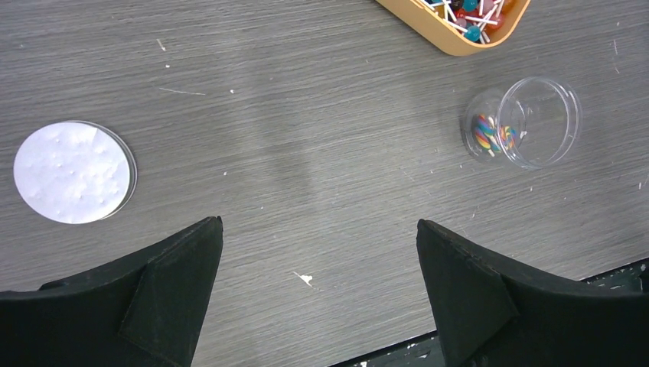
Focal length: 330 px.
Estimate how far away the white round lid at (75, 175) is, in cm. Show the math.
Physical span ≈ 8.3 cm
Edge pixels: (75, 121), (75, 223)
Span in the image = 223 − 121 = 102 px
Distance from the camera = focal length × physical span ÷ span in the image = 330 × 8.3 ÷ 102 = 26.9 cm
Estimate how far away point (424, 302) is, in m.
0.36
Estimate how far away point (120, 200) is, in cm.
27.2
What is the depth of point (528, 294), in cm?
6.9
